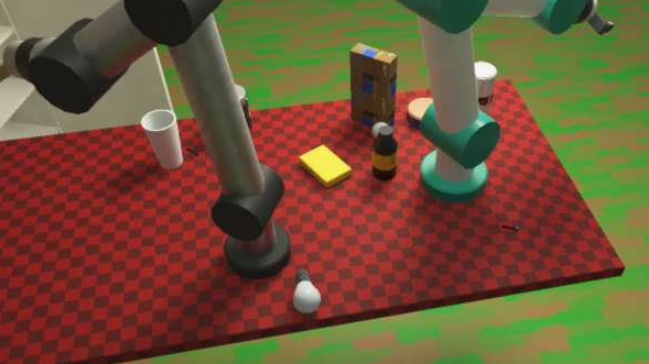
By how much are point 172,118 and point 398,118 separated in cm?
50.7

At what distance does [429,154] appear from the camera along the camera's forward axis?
132.3cm

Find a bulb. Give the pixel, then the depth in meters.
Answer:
(305, 294), 1.064 meters

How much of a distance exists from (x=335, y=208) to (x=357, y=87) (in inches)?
11.63

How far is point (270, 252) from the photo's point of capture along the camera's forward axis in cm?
114.9

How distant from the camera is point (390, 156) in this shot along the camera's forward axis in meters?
1.28

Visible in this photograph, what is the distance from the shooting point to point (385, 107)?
138.4 centimetres

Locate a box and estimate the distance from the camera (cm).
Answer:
[372,85], 136.4 cm

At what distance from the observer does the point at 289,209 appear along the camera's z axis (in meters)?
1.27

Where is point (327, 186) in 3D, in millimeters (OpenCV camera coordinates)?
(7, 9, 1302)

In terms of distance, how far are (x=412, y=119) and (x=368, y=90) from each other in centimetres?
12.7

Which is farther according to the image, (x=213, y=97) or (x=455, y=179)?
(x=455, y=179)

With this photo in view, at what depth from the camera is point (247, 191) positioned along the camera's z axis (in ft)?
3.38

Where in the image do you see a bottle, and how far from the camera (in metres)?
[385,154], 1.270 metres

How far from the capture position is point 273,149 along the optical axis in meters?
1.41

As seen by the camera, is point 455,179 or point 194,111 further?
point 455,179

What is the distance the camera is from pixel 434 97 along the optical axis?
1.11 metres

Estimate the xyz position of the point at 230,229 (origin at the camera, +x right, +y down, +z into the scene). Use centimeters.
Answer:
(-15.9, 8.1, 107.5)

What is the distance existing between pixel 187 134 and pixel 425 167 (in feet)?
1.81

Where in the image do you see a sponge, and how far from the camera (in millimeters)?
(325, 167), 1322 millimeters
